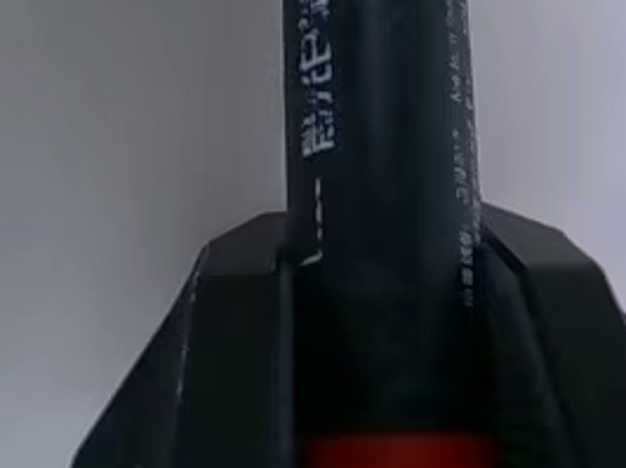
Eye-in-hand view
**How distant is the spot at (224, 335) from the spot at (584, 339) in inches? Round it. Return JSON.**
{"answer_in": 1}

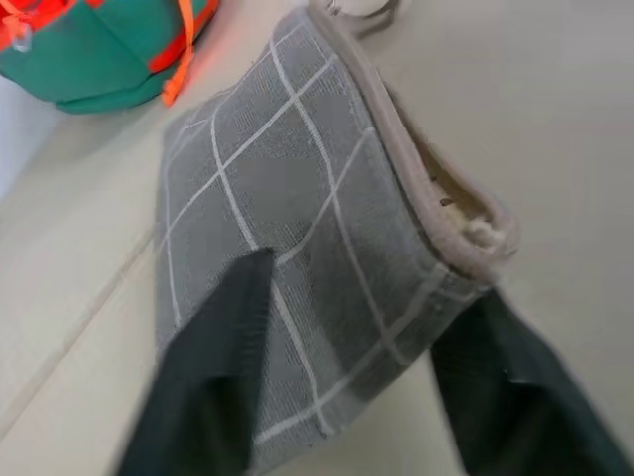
**How distant is the spot at (316, 369) from the spot at (81, 33) in inches? Round it. Return JSON.**
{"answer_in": 14}

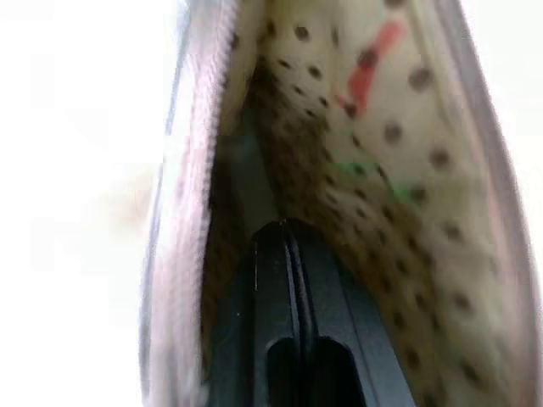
**How distant is the spot at (258, 236) from the spot at (347, 177) in inches? Round it. Return JSON.**
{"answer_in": 1}

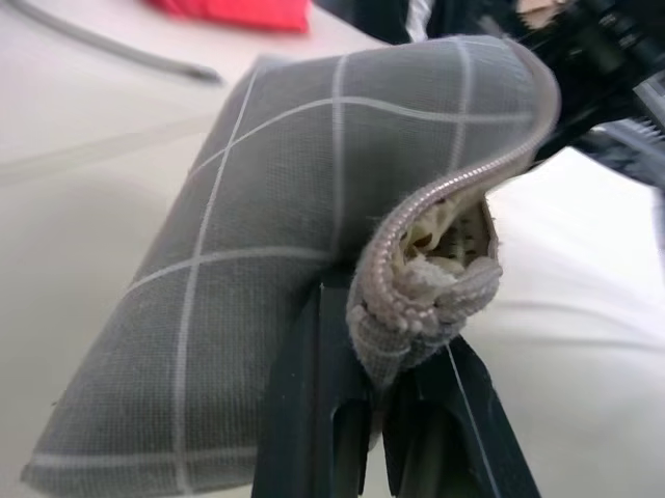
**How distant is the spot at (179, 17) from the spot at (481, 273) in inches? Round it. Return JSON.**
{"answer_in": 19}

